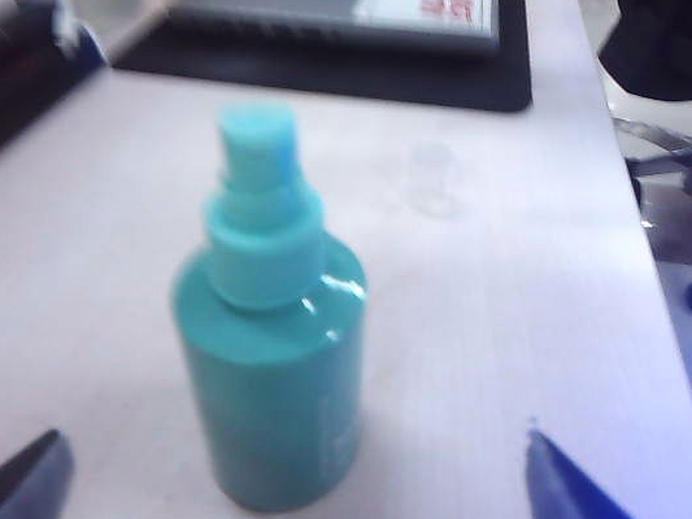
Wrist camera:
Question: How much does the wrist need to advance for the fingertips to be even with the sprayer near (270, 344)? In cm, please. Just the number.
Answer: 3.1

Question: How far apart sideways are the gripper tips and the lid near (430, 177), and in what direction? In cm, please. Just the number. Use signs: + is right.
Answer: +4.7

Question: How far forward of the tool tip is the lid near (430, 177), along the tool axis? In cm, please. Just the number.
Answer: 19.8

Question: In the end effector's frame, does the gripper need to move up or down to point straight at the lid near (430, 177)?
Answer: down

